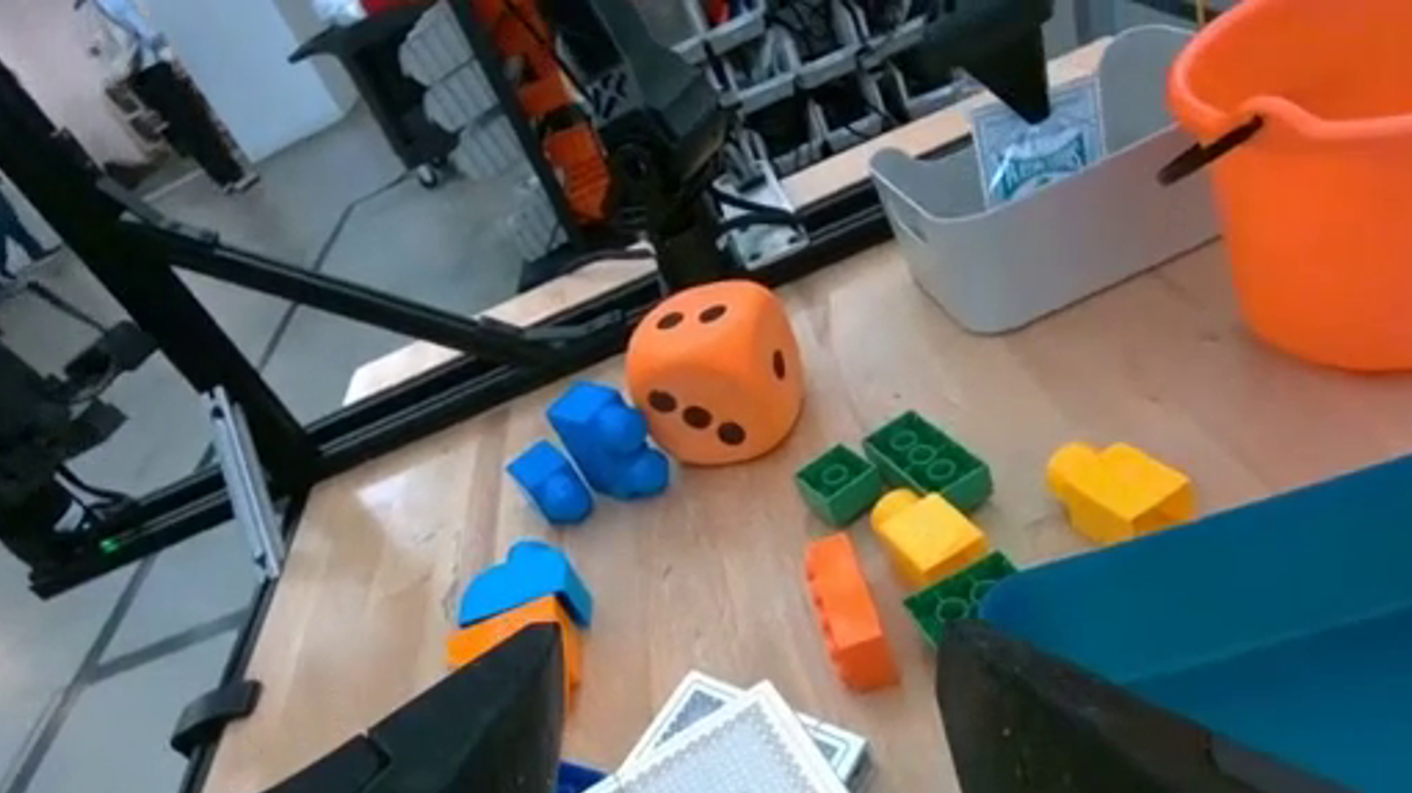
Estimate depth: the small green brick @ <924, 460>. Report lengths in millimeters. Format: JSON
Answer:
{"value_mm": 428}
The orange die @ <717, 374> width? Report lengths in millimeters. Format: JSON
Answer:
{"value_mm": 103}
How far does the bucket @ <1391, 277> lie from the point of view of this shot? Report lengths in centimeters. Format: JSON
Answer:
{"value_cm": 34.0}
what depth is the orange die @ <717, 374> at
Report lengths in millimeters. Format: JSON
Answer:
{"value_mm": 488}
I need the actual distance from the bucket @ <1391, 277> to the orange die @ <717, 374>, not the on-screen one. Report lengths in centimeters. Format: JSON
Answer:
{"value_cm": 29.2}
